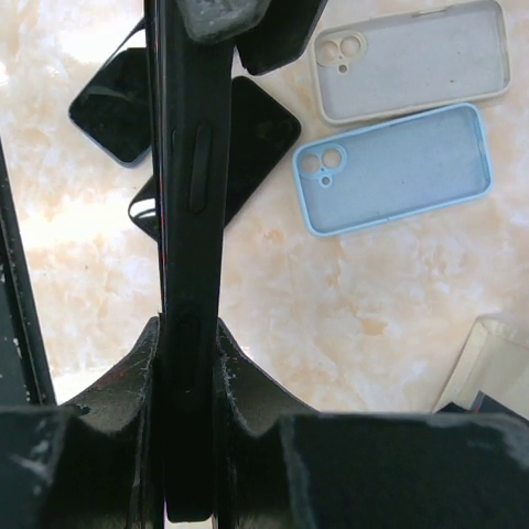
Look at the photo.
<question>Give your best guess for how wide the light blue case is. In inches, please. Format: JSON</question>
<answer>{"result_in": 3.0}</answer>
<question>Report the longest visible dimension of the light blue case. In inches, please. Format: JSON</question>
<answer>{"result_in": 6.0}</answer>
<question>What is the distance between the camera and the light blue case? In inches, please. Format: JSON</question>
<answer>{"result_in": 13.6}</answer>
